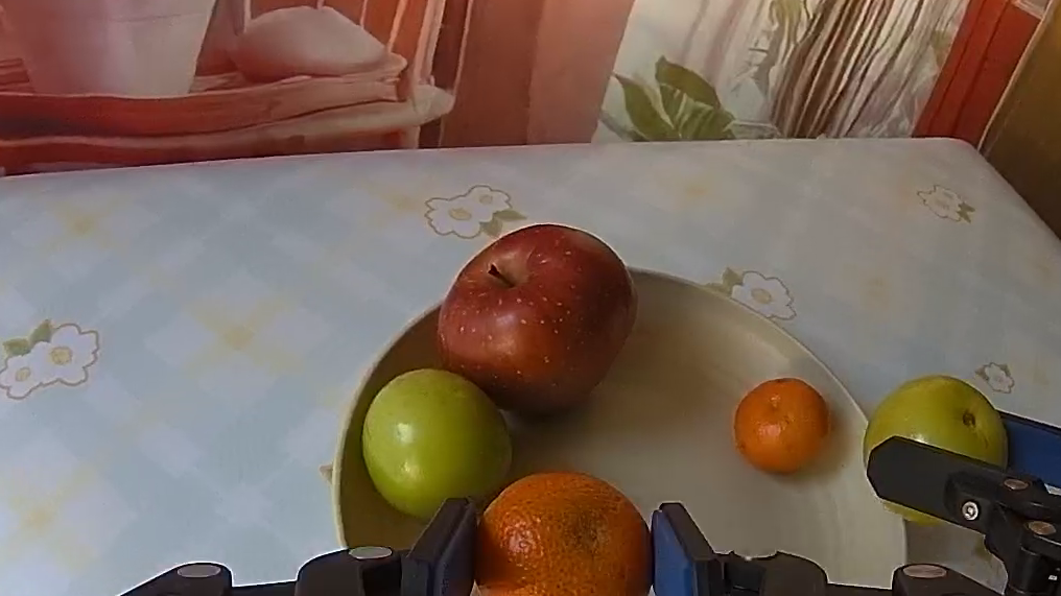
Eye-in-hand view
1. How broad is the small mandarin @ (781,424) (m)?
0.036m
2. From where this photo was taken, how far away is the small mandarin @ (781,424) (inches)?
10.5in
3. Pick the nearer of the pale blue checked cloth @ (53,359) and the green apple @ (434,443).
The green apple
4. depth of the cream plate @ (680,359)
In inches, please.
12.2in
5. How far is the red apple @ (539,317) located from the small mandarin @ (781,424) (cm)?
9.6cm
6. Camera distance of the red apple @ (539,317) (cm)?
24.5cm
